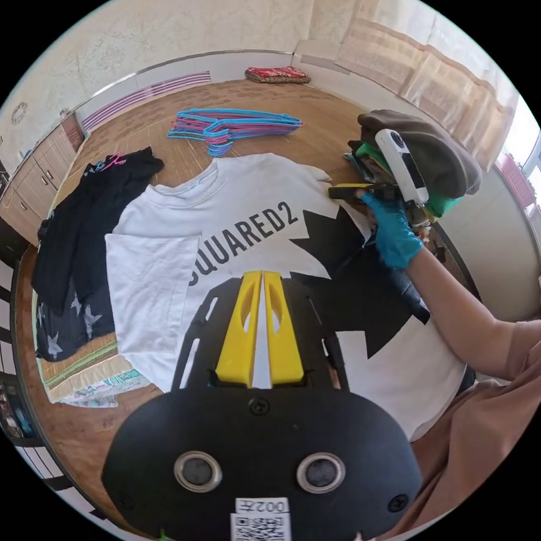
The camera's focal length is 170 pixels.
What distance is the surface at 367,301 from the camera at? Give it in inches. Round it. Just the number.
12
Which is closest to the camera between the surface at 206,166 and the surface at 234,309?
surface at 234,309
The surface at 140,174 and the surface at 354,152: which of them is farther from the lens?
surface at 354,152
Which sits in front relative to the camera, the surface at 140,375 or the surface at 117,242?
surface at 140,375
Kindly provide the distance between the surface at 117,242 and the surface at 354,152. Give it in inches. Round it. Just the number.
29
